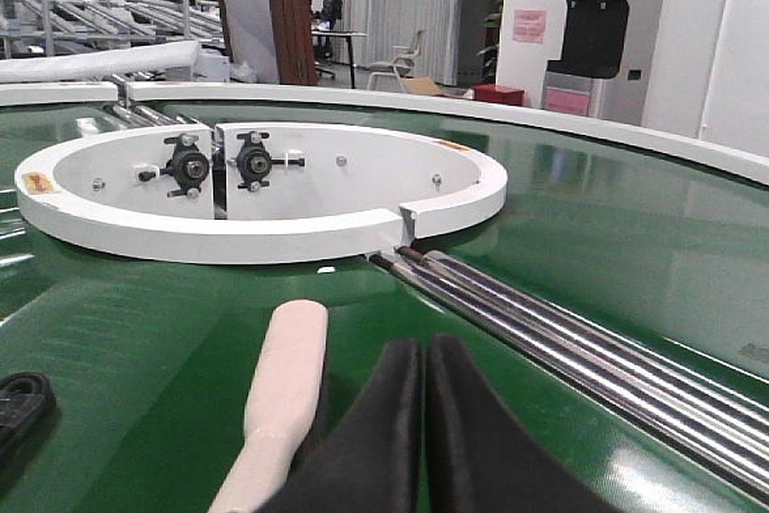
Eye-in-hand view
(1) Align with the broom seen at [287, 381]: left or right?
Solution: left
(2) Find how much the broom seen at [287, 381] is above or below the end effector axis, per the wrist camera. I need it in mm.
Solution: down: 136 millimetres
(3) Where along the depth axis is the broom seen at [287, 381], counting from the camera (mm)?
Solution: approximately 349 millimetres
